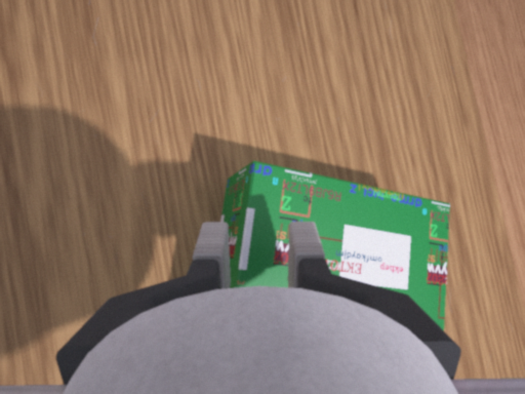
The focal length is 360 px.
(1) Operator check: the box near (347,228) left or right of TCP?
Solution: Right.
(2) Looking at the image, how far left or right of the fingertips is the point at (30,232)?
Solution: 0.097 meters to the left.
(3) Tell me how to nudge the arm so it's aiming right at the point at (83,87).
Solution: 0.081 meters to the left, 0.047 meters up.
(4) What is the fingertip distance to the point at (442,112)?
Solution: Around 0.181 meters.
